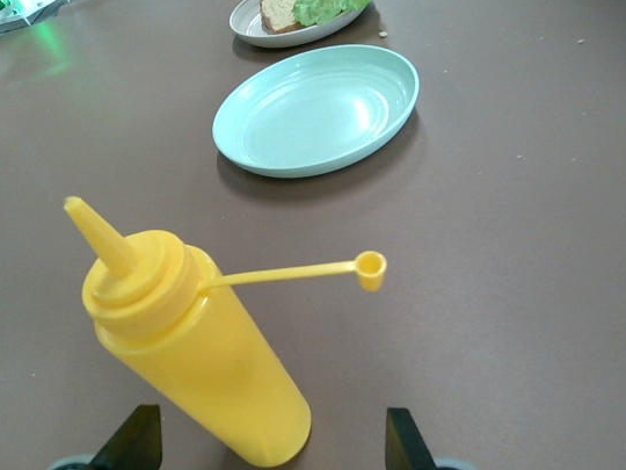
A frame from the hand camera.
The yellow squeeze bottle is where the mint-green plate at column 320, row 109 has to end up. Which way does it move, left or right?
left

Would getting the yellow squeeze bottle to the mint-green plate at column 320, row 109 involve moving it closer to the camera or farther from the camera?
farther

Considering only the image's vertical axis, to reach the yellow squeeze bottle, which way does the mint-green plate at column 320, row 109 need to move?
down

